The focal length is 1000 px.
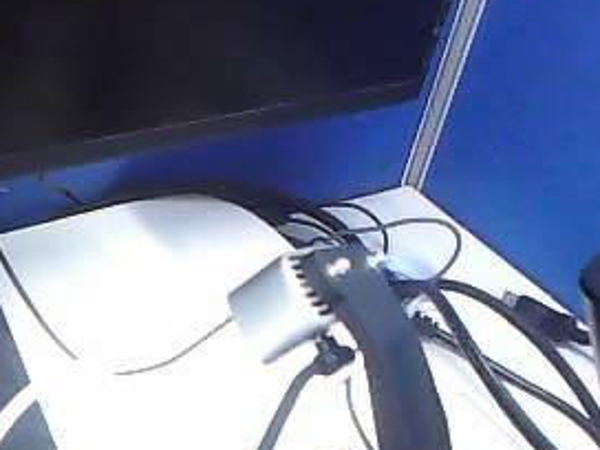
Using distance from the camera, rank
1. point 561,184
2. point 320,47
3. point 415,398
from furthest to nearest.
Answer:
1. point 561,184
2. point 320,47
3. point 415,398

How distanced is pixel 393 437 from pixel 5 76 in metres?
0.182

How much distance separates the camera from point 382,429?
0.839 ft

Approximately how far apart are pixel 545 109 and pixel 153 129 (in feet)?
1.139

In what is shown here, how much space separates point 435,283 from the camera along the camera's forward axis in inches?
26.50

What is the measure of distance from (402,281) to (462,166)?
11.7cm

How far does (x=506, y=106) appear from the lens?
685 mm

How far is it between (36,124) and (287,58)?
4.34 inches

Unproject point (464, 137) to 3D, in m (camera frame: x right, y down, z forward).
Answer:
(0.115, -0.062, 0.720)

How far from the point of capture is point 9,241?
530 millimetres

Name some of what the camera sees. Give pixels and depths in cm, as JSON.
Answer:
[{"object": "charger", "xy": [287, 309], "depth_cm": 26.6}]

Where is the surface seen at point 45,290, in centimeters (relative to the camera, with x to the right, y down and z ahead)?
(-13.1, 3.4, 50.5)

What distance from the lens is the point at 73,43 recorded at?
1.128 feet

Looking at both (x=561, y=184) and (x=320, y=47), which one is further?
(x=561, y=184)

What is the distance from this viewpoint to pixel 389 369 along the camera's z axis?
25.5 centimetres

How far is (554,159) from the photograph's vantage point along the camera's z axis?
668 mm

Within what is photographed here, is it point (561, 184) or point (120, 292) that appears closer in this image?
point (120, 292)

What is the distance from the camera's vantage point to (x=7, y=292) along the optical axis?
49.6 cm
